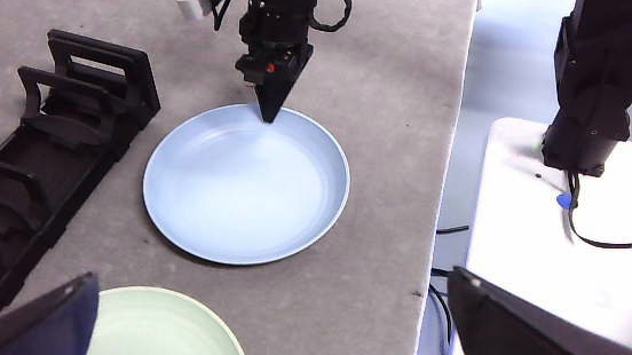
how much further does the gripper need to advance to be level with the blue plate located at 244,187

37.4 cm

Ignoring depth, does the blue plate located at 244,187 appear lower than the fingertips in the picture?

No

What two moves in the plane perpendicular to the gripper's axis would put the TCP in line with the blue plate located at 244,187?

Left 3.1 cm, down 11.7 cm

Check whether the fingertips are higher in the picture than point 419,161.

No

